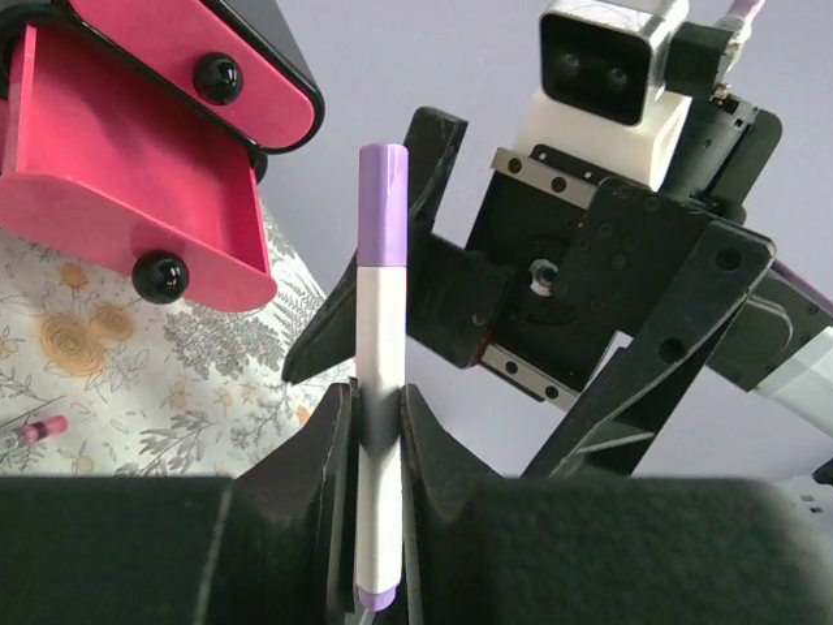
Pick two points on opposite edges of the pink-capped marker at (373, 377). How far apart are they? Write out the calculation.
Real span ~ 1.2 cm
Edge pixels: (357, 377), (404, 377)
Span in pixels = 404 - 357 = 47 px
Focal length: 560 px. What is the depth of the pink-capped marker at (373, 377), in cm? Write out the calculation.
Distance = focal length * real span / span in pixels = 560 * 1.2 / 47 = 14.3 cm
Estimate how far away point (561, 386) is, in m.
0.23
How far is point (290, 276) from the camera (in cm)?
63.2
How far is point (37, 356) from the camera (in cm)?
31.1
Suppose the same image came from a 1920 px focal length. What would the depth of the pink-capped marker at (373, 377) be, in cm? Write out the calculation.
Distance = focal length * real span / span in pixels = 1920 * 1.2 / 47 = 49.0 cm
